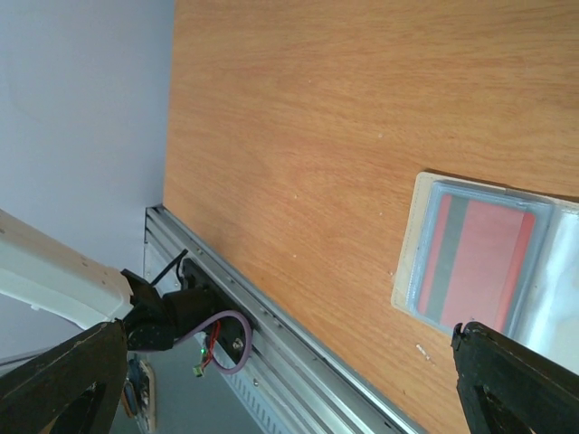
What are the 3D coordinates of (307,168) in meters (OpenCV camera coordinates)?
(0.020, -0.044, 0.344)

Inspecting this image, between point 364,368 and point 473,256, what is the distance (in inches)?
5.78

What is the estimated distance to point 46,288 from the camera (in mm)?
330

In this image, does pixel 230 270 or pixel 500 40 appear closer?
pixel 500 40

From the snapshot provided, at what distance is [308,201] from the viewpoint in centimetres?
34.6

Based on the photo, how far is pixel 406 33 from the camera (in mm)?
251

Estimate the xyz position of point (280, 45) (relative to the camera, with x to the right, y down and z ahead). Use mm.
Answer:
(-7, -174, 364)

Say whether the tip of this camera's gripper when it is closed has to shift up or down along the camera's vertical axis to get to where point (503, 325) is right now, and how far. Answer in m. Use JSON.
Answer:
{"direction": "down", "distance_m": 0.031}

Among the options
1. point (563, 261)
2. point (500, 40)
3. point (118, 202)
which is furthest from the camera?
point (118, 202)

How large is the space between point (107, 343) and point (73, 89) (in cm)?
63.1

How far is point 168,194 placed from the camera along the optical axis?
2.108 ft

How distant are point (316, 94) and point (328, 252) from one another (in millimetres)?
147

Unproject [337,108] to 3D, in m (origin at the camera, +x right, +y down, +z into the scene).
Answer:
(0.044, -0.092, 0.308)

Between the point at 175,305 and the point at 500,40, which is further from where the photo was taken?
the point at 175,305

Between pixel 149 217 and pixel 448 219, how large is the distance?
62.7 cm

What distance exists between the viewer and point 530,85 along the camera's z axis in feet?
0.64

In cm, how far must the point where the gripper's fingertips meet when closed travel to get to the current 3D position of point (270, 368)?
35.6

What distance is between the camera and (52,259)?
0.33 metres

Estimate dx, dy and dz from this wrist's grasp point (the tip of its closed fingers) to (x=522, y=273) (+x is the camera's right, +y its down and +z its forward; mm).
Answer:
(131, -1, 101)

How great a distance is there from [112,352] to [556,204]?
21.4 cm

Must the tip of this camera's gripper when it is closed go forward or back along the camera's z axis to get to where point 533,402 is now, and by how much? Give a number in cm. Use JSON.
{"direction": "back", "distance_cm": 3.1}

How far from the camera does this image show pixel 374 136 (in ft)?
0.92

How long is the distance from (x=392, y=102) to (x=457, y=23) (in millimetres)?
63

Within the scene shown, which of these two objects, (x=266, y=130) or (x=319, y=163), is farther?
(x=266, y=130)

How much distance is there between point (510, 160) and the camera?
8.06 inches

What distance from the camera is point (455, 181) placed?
8.98 inches

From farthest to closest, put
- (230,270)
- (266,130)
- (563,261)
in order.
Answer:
(230,270)
(266,130)
(563,261)
